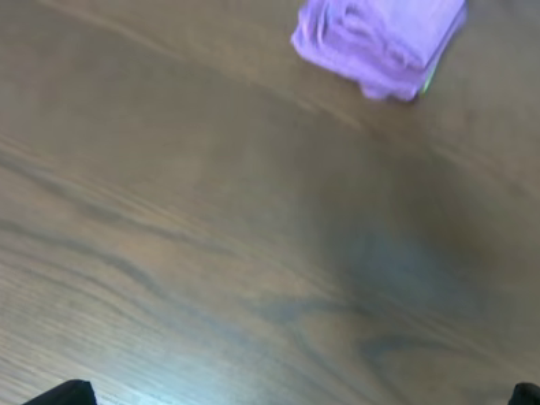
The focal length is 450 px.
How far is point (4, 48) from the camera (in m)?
0.480
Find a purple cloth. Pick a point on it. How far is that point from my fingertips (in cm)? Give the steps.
Where the fingertips would meet: at (293, 404), depth: about 9.5 cm
Purple cloth: at (378, 40), depth: about 45.5 cm
Ahead = object depth - fingertip depth = 45.5 - 9.5 = 36.0 cm
Right of the fingertips: about 8.4 cm
Down from the fingertips: about -24.6 cm
Distance = sqrt(ahead^2 + right^2 + down^2) = sqrt(36.0^2 + 8.4^2 + (-24.6)^2) = 44.4 cm
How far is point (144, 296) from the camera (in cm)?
41.7
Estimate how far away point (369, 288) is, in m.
0.433
